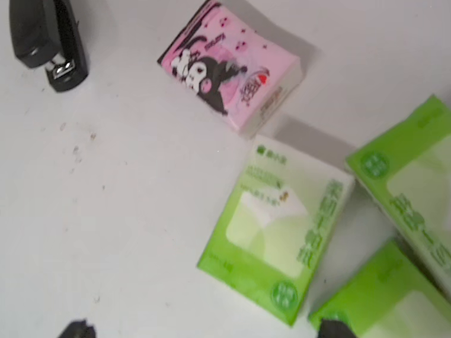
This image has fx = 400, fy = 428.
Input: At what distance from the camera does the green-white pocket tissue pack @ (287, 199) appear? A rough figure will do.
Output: 19 centimetres
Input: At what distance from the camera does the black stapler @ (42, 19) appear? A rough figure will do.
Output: 27 centimetres
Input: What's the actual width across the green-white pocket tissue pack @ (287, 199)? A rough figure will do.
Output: 5 centimetres
